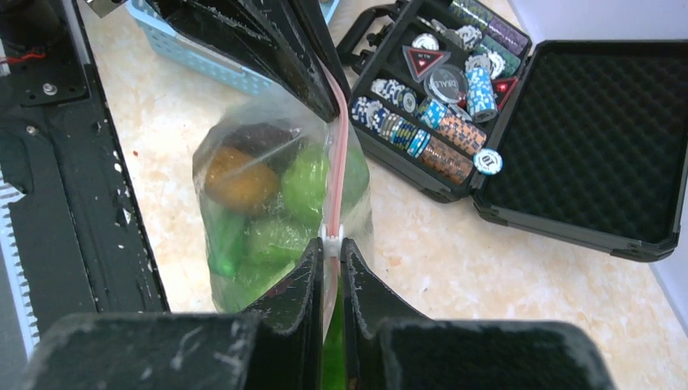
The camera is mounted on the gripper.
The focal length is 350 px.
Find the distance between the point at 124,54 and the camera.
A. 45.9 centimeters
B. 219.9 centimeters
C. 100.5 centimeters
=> A
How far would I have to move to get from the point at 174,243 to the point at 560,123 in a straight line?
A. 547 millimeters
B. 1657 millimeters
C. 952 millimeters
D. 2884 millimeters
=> A
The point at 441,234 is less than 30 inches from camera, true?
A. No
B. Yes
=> B
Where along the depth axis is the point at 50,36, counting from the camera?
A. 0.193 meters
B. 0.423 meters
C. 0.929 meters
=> B
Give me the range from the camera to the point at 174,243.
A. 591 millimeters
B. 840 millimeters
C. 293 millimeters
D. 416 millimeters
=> D
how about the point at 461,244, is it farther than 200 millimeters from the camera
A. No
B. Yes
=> B
